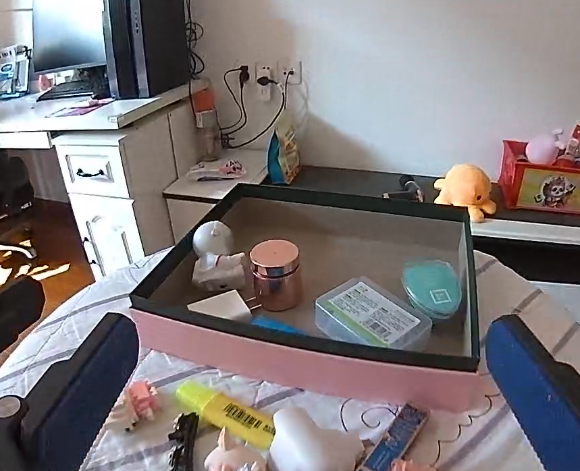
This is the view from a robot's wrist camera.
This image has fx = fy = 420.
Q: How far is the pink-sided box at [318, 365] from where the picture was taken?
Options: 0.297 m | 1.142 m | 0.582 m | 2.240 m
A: 0.297 m
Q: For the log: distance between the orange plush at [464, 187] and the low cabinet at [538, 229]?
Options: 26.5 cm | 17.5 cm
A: 26.5 cm
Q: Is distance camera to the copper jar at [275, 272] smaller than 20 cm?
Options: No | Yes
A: No
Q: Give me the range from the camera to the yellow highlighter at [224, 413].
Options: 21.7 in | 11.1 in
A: 11.1 in
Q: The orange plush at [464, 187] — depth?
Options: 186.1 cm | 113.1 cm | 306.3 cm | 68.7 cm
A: 113.1 cm
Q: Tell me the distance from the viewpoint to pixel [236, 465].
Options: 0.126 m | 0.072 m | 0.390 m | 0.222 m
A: 0.222 m
